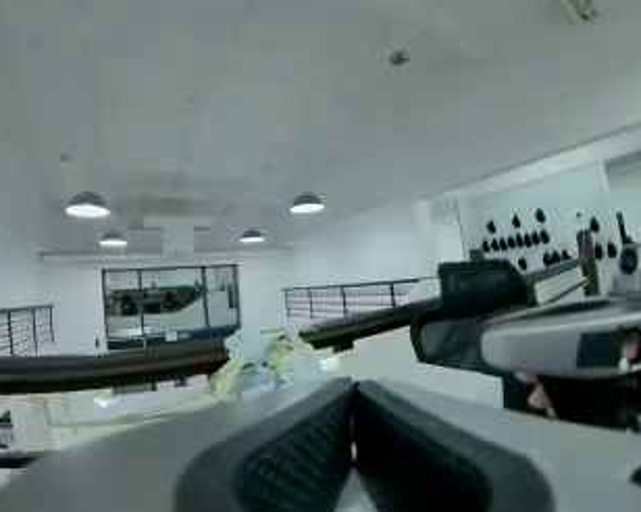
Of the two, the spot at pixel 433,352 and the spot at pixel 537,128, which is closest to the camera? spot at pixel 433,352
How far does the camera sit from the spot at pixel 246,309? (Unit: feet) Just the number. 20.4
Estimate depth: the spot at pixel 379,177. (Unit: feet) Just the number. 15.9
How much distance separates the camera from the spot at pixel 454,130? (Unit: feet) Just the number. 11.8
